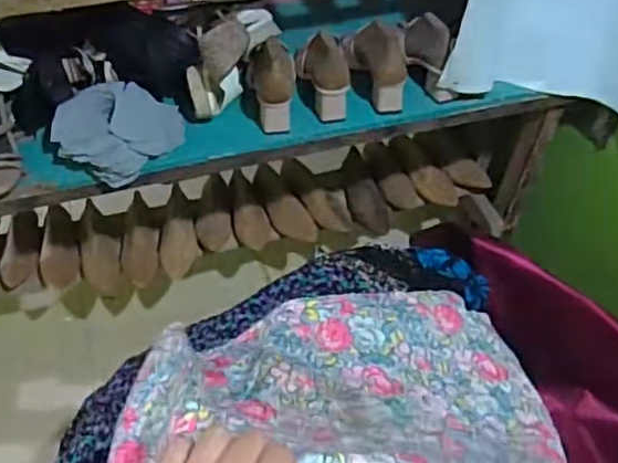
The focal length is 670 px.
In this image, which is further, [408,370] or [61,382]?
[61,382]

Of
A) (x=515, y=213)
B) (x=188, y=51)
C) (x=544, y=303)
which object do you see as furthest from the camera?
(x=515, y=213)

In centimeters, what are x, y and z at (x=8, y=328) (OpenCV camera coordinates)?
(-69.4, 22.4, 150.8)

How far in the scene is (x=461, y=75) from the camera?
3.739 ft

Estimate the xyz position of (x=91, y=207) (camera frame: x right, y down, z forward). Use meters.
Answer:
(-0.489, -0.054, 1.459)

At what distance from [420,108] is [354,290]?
17.14 inches

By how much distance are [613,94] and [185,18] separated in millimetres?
777

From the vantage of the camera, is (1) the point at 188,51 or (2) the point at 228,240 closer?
(1) the point at 188,51

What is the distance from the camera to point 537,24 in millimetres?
1271

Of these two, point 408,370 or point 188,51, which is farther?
point 188,51

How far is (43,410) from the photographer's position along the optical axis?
144.6 centimetres

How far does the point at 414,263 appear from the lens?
100.2cm

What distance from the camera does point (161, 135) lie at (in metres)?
1.070

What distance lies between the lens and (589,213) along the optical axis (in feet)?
4.514

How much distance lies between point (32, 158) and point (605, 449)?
3.404 feet

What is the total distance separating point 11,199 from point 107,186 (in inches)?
6.11

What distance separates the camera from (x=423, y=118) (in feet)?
3.852

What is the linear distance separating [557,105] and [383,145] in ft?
1.371

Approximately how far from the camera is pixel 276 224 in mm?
1508

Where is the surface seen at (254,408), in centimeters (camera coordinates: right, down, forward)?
(-5.4, 17.1, 66.2)

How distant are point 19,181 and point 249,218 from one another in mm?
583

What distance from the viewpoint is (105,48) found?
1119 mm

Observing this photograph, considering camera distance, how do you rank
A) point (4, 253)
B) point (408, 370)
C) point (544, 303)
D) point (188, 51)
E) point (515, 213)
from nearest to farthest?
point (408, 370)
point (188, 51)
point (544, 303)
point (4, 253)
point (515, 213)
